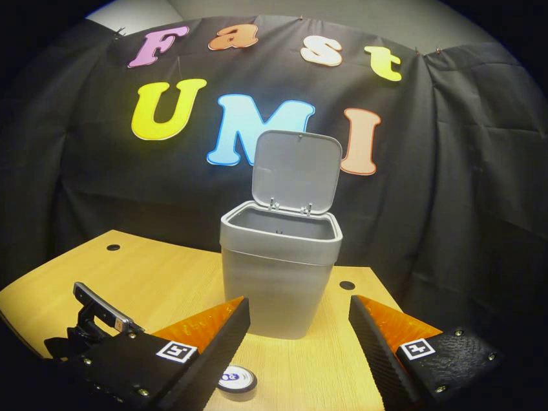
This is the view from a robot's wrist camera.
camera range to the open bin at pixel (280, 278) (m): 0.311
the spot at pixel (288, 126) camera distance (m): 0.684
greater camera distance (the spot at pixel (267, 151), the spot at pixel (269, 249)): spot at pixel (267, 151)
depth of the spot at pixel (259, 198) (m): 0.489
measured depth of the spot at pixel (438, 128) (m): 0.625
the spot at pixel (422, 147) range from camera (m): 0.672
